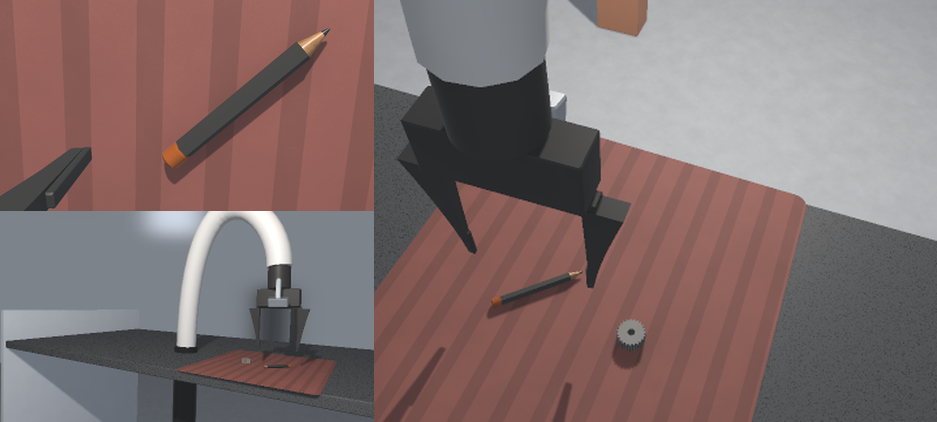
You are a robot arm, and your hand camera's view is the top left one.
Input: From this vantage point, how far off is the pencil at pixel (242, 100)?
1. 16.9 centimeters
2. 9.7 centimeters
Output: 1.
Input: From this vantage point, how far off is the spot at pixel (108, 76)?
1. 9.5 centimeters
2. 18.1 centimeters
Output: 2.
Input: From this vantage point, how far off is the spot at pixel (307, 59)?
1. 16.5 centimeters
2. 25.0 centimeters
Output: 1.
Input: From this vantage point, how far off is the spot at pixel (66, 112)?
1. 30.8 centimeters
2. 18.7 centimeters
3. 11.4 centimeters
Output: 2.
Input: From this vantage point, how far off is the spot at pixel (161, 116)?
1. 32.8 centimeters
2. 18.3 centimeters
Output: 2.
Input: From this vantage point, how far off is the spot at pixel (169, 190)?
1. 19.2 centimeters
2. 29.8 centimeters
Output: 1.
